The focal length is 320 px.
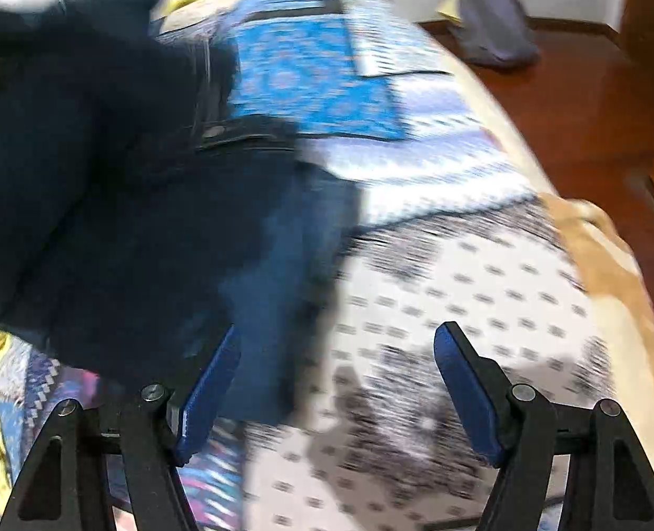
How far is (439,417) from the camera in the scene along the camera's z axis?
0.16 meters

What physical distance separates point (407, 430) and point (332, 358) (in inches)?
2.40

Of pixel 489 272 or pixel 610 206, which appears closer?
pixel 489 272

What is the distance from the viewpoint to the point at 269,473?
160 millimetres

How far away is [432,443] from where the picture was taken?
0.498ft

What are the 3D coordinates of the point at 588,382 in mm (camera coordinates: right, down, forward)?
(147, 70, 131)

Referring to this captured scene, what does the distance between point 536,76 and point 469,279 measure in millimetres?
1251

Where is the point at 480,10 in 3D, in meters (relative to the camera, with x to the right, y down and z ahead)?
(0.558, -0.919, 0.811)

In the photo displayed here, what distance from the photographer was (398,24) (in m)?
0.37

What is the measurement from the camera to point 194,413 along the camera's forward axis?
71mm

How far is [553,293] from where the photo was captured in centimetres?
16.5

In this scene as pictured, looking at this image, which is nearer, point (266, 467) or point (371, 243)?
point (266, 467)

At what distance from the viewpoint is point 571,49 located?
93.6 centimetres

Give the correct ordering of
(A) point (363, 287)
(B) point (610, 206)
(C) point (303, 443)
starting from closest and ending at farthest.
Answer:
(C) point (303, 443) < (A) point (363, 287) < (B) point (610, 206)

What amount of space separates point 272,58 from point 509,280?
14.54 inches

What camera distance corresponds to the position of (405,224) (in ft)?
0.71

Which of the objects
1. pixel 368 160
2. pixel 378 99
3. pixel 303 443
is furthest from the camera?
pixel 378 99

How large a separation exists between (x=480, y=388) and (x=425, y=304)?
10.8cm

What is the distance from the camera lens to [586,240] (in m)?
0.19

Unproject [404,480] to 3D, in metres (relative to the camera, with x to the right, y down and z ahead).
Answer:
(0.041, 0.118, 0.145)

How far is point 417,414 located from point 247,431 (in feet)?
0.32

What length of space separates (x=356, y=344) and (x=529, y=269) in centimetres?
11.9

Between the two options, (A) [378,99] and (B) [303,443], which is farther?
(A) [378,99]
